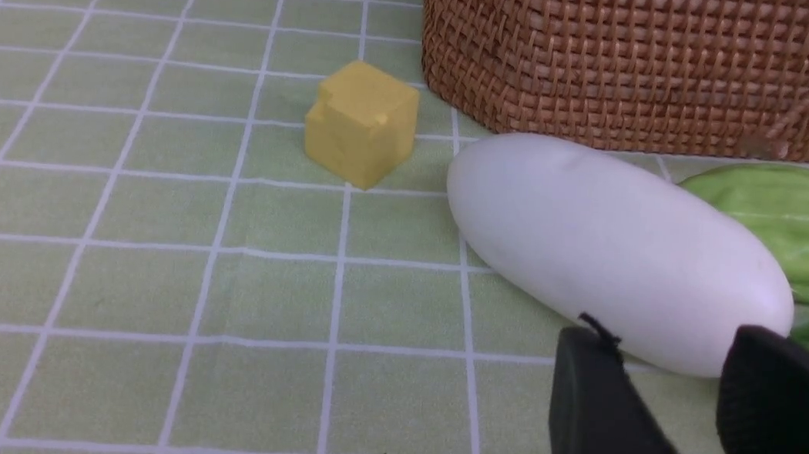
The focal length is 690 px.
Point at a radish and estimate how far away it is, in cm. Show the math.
Location: (595, 235)
Opposite edges: (583, 312), (659, 178)
Apparent size = √((659 − 583)² + (312 − 178)²) = 154 px
Physical size ≈ 5.1 cm
Depth = focal length × physical size / apparent size = 690 × 5.1 / 154 = 22.9 cm
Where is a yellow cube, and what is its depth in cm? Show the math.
Location: (359, 137)
Opposite edges: (337, 174), (387, 75)
Apparent size = √((387 − 337)² + (174 − 75)²) = 111 px
Physical size ≈ 4.6 cm
Depth = focal length × physical size / apparent size = 690 × 4.6 / 111 = 28.6 cm
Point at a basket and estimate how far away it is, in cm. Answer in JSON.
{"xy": [640, 33], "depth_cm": 27.6}
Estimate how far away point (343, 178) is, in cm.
29.2
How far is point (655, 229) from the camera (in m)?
0.21
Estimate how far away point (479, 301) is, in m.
0.25
